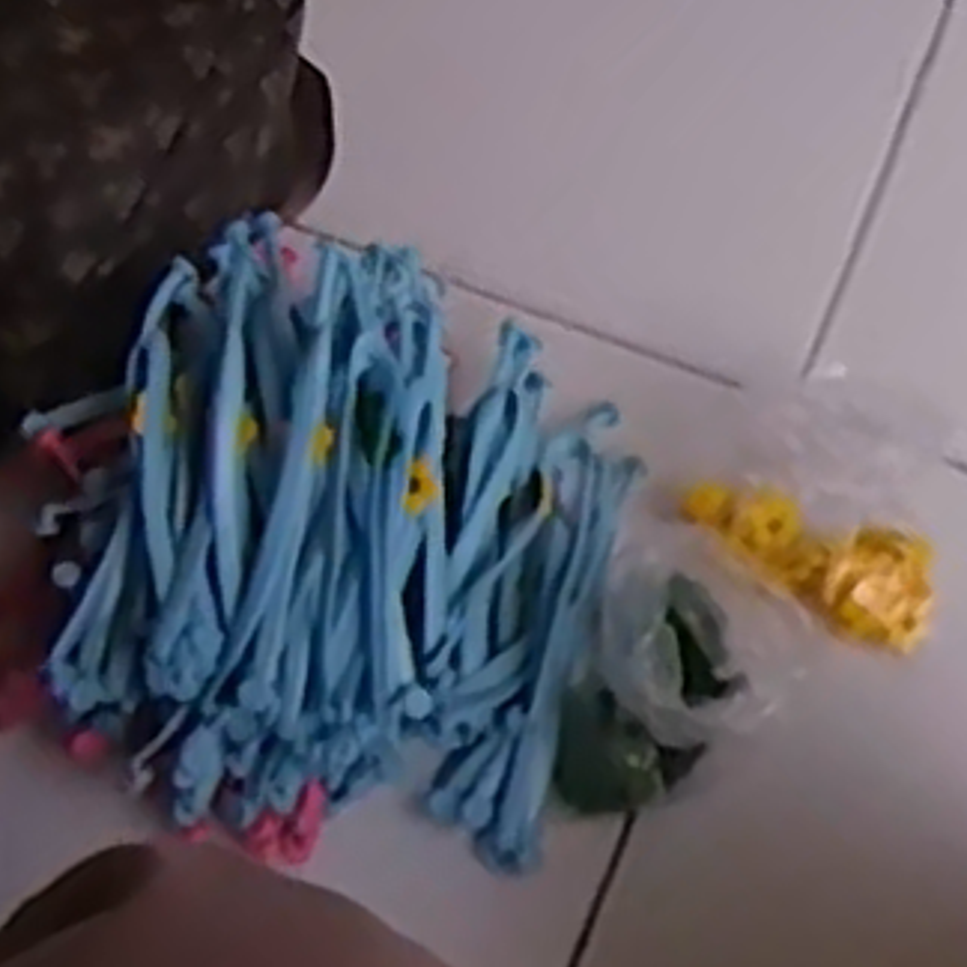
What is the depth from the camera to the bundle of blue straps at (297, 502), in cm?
76.9
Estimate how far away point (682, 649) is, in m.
0.726
